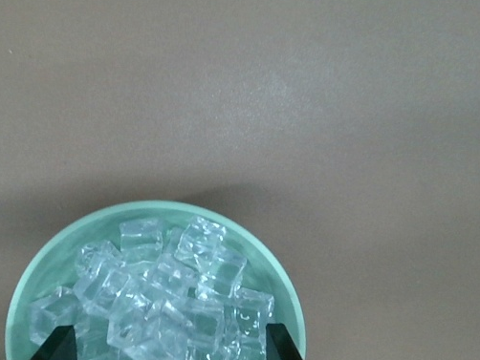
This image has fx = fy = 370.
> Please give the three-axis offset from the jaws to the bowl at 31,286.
6.3 cm left, 2.0 cm up, 0.6 cm forward
